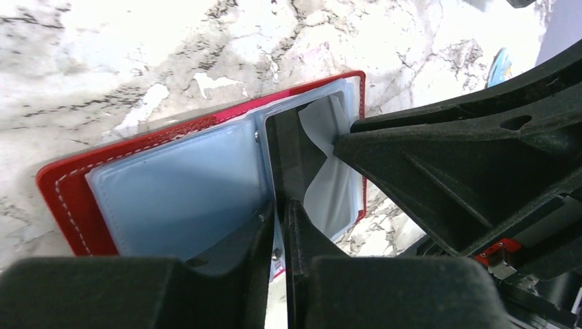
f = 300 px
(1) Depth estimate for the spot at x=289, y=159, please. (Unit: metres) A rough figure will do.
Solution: 0.15 metres
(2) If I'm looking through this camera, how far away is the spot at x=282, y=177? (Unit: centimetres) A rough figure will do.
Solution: 15 centimetres
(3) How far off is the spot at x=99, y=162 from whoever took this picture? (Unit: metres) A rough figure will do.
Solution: 0.09 metres
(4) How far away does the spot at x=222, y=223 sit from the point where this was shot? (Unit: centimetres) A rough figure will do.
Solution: 13 centimetres
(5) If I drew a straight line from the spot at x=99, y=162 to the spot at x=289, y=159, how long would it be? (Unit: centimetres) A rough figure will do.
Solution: 8 centimetres
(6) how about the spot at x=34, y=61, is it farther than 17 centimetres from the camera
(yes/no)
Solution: no
